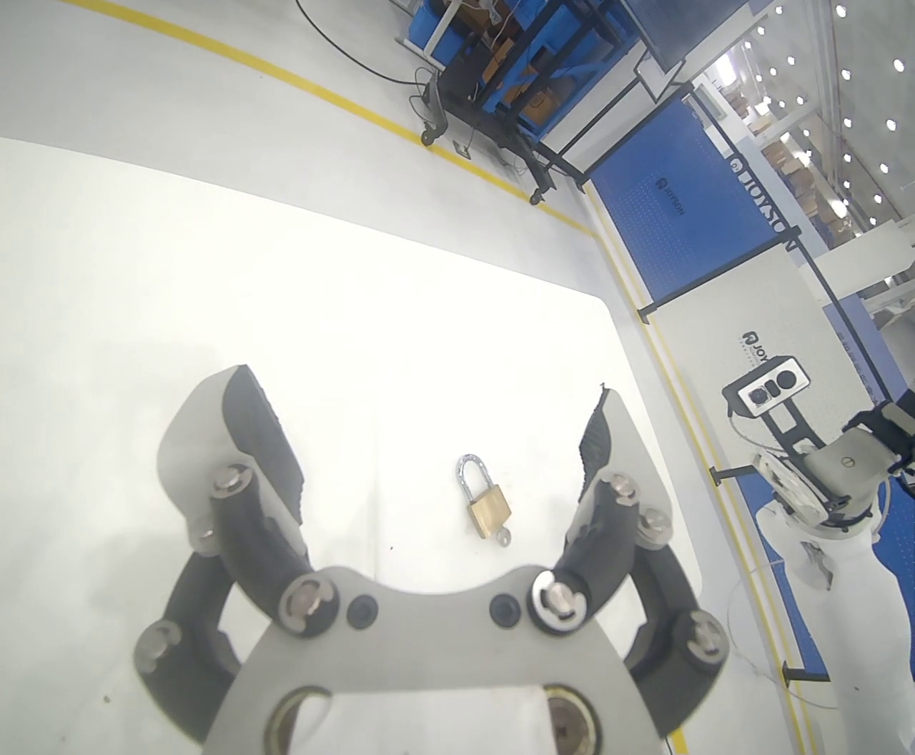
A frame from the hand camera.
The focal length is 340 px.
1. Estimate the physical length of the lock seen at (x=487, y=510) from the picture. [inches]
3.9
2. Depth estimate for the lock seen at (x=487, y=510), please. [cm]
33.6
